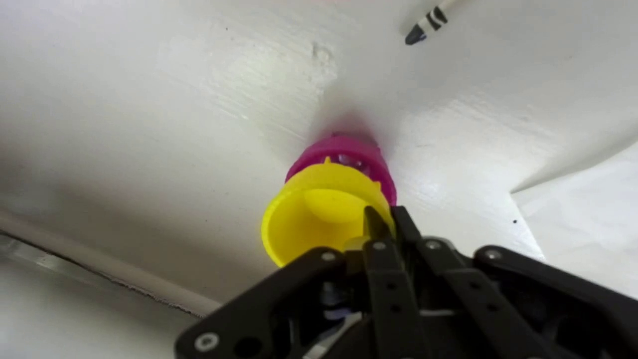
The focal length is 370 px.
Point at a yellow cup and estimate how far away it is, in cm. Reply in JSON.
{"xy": [313, 217], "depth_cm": 18.8}
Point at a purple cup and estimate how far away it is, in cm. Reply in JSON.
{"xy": [351, 151], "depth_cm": 17.5}
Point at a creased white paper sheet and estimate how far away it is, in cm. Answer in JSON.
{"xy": [579, 208], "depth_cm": 20.2}
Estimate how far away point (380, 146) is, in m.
0.203
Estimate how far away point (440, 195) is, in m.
0.214
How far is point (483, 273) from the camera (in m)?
0.107
